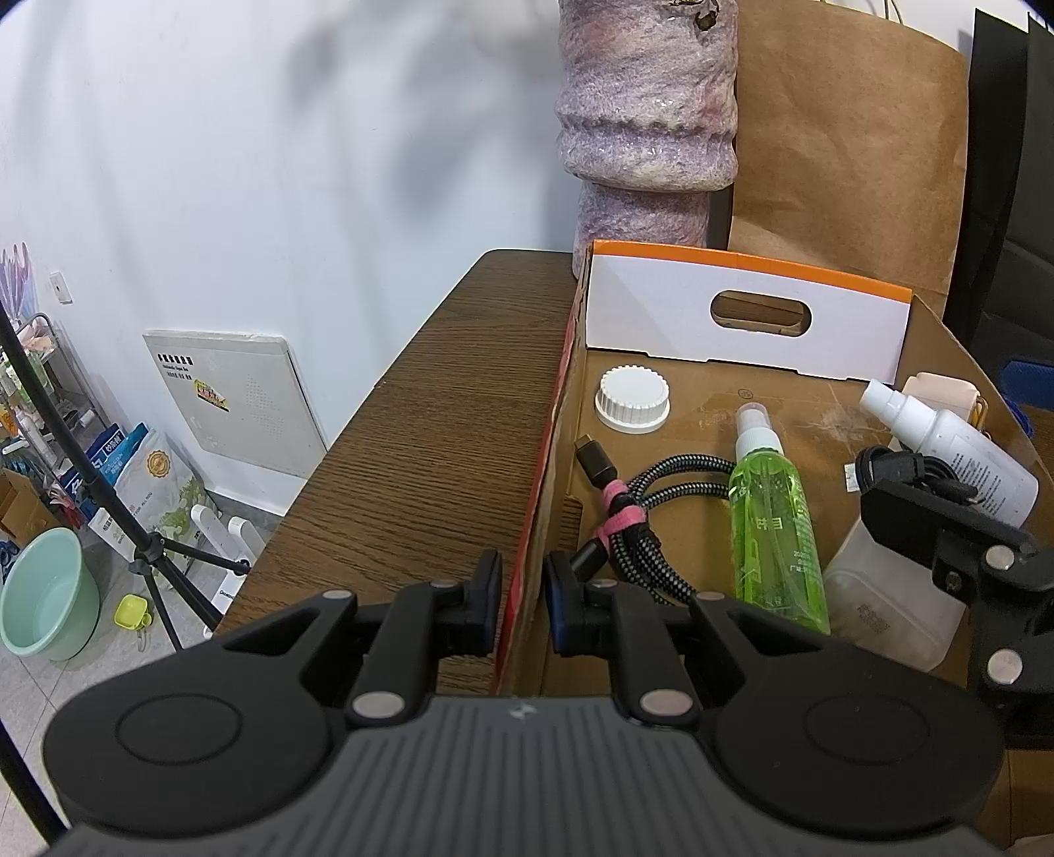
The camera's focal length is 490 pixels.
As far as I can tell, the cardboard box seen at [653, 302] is 278mm from the camera.
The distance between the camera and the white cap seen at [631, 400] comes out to 245mm.
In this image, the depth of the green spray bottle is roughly 162mm.
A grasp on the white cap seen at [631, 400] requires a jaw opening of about 38mm.
